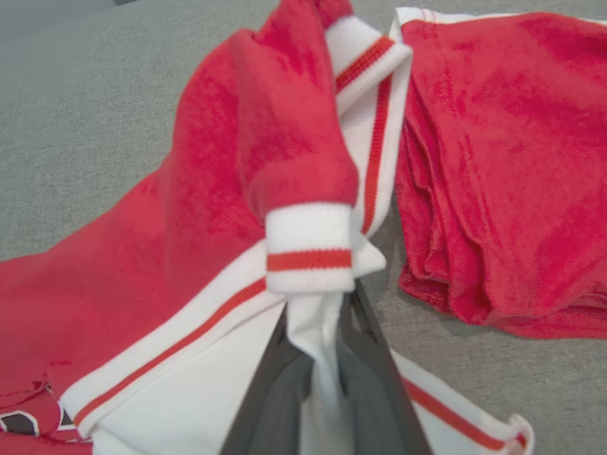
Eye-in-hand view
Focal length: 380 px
Query: which of the spot at pixel (30, 174) and the spot at pixel (45, 443) does the camera see from farther away
[A] the spot at pixel (30, 174)
[B] the spot at pixel (45, 443)
Result: [A]
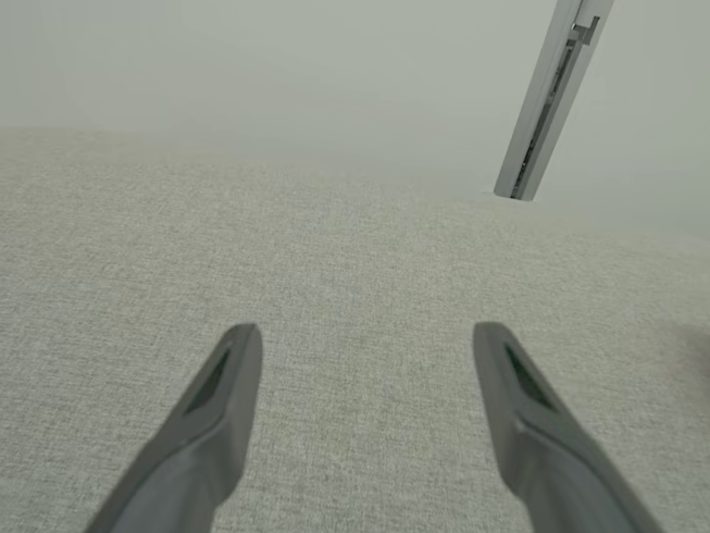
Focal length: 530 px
Query: which of the spot at pixel (675, 486) and the spot at pixel (39, 194) does the camera see from farther away
[A] the spot at pixel (675, 486)
[B] the spot at pixel (39, 194)
Result: [B]
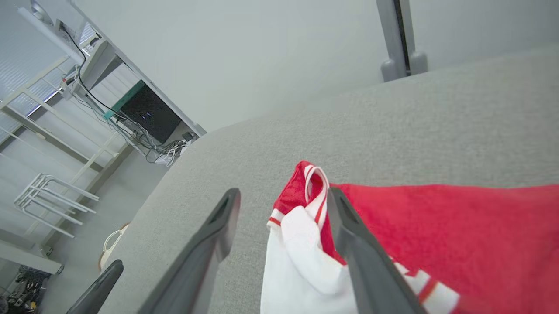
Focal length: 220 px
Query: which of the spot at pixel (225, 210) and the spot at pixel (183, 291) does the camera see from farther away
[A] the spot at pixel (225, 210)
[B] the spot at pixel (183, 291)
Result: [A]
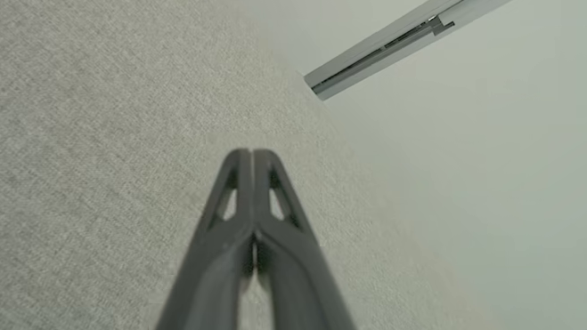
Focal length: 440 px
Query: which of the spot at pixel (470, 13) and the spot at pixel (458, 141) does the camera see from farther away
[A] the spot at pixel (470, 13)
[B] the spot at pixel (458, 141)
Result: [B]
